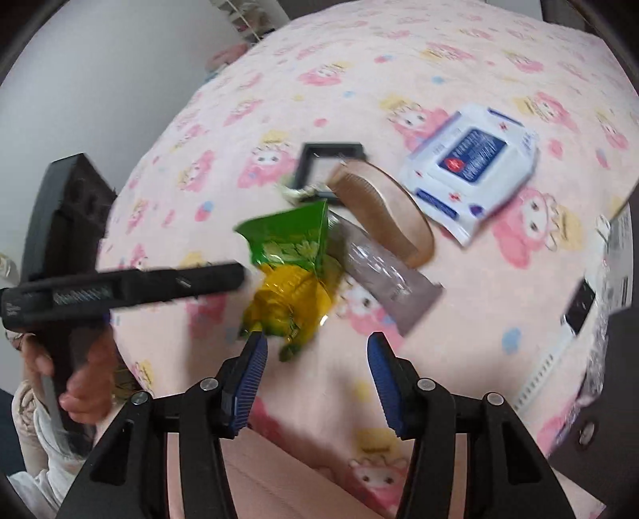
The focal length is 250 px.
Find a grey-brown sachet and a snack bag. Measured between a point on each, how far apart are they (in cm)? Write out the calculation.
Grey-brown sachet: pixel (383, 276), depth ~ 18.0 cm
Snack bag: pixel (292, 280), depth ~ 19.4 cm
Difference in the image plane ~ 7.0 cm
Depth difference = 19.4 - 18.0 = 1.4 cm
Distance = sqrt(difference in the image plane**2 + depth difference**2) = sqrt(7.0**2 + 1.4**2) = 7.1 cm
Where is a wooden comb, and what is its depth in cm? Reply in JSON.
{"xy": [383, 208], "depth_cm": 19.8}
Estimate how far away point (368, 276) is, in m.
0.187
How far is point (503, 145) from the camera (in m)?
0.157
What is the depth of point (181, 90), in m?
1.316
